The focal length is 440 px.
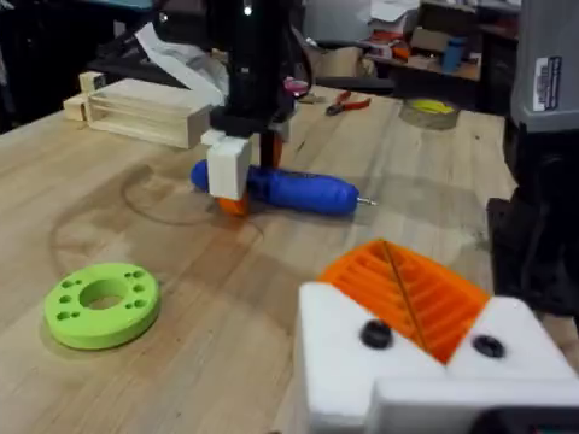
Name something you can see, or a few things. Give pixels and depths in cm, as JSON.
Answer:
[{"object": "white tag", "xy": [545, 82], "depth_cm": 37.5}]

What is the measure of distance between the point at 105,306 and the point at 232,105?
23.2 cm

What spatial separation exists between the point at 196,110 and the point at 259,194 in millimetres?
214

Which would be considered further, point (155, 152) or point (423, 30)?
point (423, 30)

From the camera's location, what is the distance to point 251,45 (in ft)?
1.373

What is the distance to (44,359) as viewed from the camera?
32.6 cm

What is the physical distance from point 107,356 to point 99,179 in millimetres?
296

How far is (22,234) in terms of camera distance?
17.80 inches

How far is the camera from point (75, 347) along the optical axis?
33.1cm

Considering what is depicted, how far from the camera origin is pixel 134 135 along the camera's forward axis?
677 millimetres

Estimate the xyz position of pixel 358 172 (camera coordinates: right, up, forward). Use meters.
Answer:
(0.100, 0.063, 0.637)

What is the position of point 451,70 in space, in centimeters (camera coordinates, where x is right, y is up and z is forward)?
(79.4, 71.8, 218.0)

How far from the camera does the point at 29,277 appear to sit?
39.9cm

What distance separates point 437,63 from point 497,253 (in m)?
2.021

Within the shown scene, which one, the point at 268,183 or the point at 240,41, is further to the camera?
the point at 268,183

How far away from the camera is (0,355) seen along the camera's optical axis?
32.6 cm

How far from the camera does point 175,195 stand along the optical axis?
542 millimetres

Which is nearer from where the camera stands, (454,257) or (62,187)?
(454,257)
